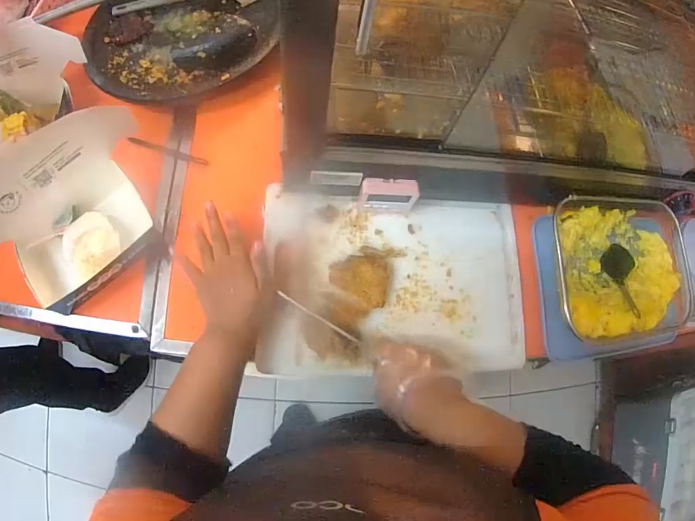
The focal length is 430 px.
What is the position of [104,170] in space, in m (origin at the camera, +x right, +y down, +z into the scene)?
(-0.318, -0.112, 0.485)

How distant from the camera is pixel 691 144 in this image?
55.3cm

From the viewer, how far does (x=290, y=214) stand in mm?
537

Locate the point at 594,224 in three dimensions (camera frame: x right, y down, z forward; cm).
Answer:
(38.2, -4.2, 57.5)

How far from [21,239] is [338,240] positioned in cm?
41.6

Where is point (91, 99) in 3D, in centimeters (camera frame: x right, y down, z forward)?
(-38.4, -23.4, 52.3)

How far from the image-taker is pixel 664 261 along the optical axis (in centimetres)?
56.0

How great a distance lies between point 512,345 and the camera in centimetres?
53.2

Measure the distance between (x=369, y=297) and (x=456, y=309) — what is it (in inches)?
4.57

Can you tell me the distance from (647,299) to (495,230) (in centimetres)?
28.5

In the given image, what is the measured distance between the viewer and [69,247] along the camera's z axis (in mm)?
449

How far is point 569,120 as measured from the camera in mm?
620

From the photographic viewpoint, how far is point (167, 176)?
0.544 meters

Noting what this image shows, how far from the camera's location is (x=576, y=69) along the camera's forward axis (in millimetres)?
581

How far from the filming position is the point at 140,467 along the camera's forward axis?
357mm
